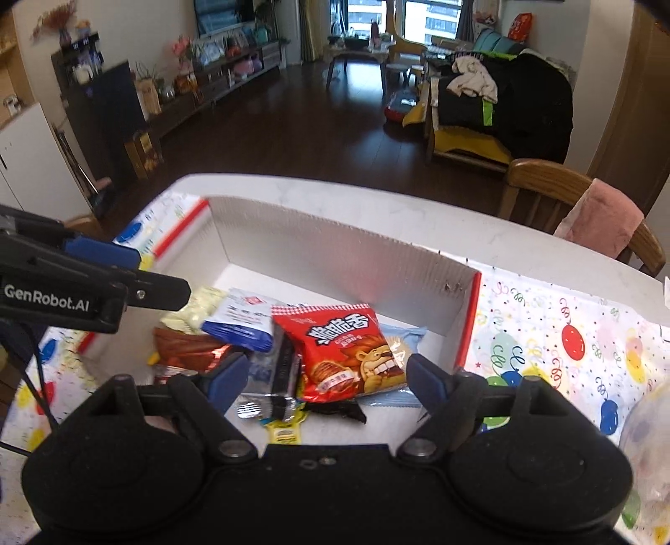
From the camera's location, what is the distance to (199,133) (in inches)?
90.65

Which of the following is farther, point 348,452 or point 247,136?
point 247,136

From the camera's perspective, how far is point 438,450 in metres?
0.06

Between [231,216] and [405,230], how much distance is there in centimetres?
22.9

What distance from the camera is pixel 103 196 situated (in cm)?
173.0

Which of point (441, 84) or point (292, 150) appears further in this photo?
point (292, 150)

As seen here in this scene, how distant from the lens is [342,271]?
30.5 centimetres

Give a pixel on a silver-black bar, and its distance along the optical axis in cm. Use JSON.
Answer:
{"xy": [281, 377], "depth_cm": 25.3}

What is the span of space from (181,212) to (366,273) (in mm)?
328

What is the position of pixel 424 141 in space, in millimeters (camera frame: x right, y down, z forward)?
(696, -1046, 2025)

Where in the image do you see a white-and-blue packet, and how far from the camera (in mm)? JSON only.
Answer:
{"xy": [241, 321], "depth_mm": 262}

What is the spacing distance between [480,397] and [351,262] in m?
0.22

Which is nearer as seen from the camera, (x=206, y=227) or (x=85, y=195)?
(x=206, y=227)

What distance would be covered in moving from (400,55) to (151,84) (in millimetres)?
3130

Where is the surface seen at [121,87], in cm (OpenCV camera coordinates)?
(-143.3, -136.6, 146.9)

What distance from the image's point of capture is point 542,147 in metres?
1.32

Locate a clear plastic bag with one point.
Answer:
[649, 453]

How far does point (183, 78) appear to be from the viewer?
7.082ft

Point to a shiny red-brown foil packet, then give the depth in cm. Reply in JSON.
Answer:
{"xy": [189, 348], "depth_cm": 25.1}

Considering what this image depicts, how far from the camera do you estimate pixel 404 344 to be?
0.29 m

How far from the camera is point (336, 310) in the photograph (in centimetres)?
29.9

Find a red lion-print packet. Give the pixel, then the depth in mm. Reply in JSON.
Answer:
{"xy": [341, 352], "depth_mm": 241}

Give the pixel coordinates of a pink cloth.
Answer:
(595, 218)
